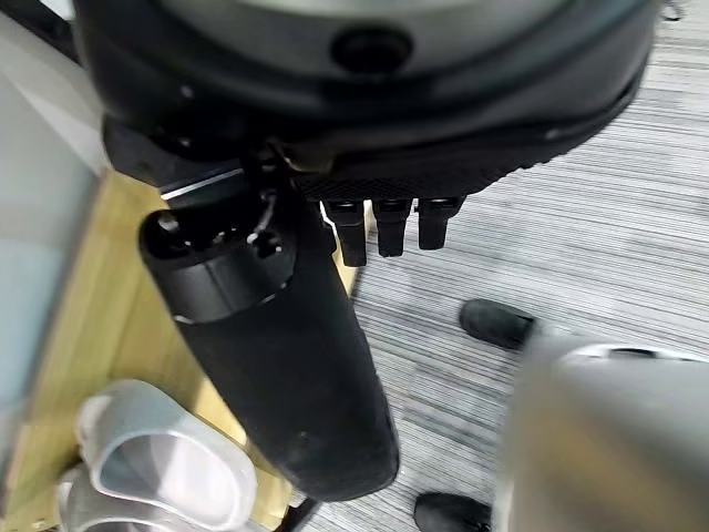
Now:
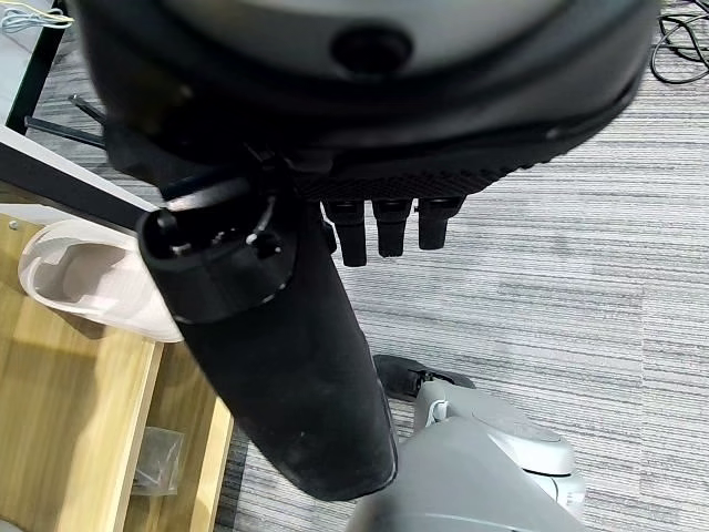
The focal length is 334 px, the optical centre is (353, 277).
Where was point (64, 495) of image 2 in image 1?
hidden
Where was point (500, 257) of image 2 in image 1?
[631, 211]
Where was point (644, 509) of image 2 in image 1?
out of view
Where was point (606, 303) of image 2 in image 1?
out of view
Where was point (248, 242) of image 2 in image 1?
on the gripper
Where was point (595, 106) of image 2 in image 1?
on the gripper
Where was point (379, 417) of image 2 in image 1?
on the gripper
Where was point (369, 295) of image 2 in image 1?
[476, 235]
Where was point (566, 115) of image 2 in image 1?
on the gripper
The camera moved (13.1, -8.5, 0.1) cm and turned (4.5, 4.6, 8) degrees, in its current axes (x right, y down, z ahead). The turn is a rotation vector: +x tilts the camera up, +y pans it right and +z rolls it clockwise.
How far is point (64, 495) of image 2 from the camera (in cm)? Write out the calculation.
Same point in image 1: hidden, so can't triangulate
Depth ≈ 33.4 cm
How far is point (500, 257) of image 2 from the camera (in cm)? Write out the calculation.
Same point in image 1: (631, 211)
Lens distortion: small
With the camera's turn undone = (631, 211) rotated by (-4.5, -4.6, -8) degrees = (576, 208)
Shift in x = 576 − 500 = 76 px
Pixels from centre = 576 − 353 = 223 px
Depth = (focal length × move right − pixels from centre × move ahead) / shift = (334 × 13.1 − 223 × 0.1) / 76 = (4375.4 − 22.3) / 76 = 4353.1 / 76 = 57.3 cm
